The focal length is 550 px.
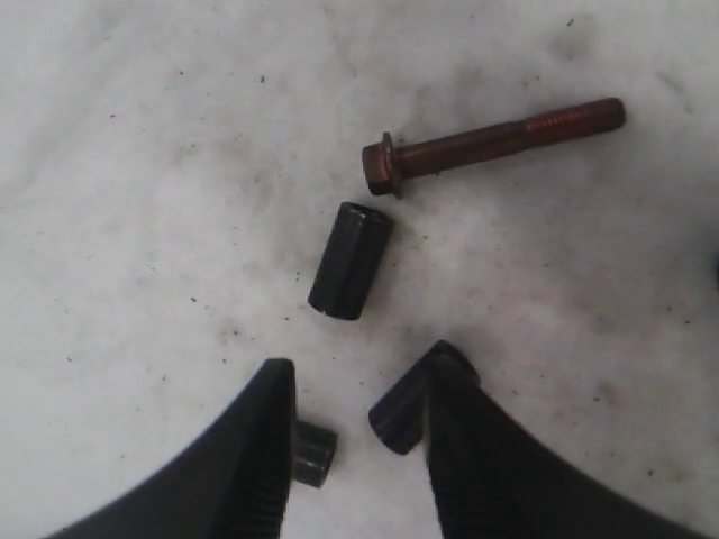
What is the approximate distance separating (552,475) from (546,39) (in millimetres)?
128

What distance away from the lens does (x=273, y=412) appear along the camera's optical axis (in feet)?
0.300

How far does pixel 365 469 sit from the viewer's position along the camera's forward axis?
18.6 centimetres

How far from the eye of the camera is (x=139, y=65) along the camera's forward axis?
0.602 feet

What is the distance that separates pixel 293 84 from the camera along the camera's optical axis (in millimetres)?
175

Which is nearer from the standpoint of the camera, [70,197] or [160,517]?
[160,517]

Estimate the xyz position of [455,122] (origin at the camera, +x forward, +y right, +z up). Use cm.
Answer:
(16.7, 2.9, 3.7)

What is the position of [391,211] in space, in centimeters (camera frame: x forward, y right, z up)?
(17.4, 1.0, 1.0)

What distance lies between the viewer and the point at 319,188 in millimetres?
178

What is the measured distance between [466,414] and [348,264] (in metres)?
0.080

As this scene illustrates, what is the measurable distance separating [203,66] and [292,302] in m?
0.082

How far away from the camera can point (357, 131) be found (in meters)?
0.173

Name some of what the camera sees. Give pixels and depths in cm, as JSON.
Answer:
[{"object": "sleeve", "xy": [316, 455], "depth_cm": 17.3}]

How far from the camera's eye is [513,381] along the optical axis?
0.571ft

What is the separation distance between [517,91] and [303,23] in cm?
6.9

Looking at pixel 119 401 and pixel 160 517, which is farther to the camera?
pixel 119 401

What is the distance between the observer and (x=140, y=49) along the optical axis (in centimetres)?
18.3

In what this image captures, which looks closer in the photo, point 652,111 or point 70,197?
point 652,111
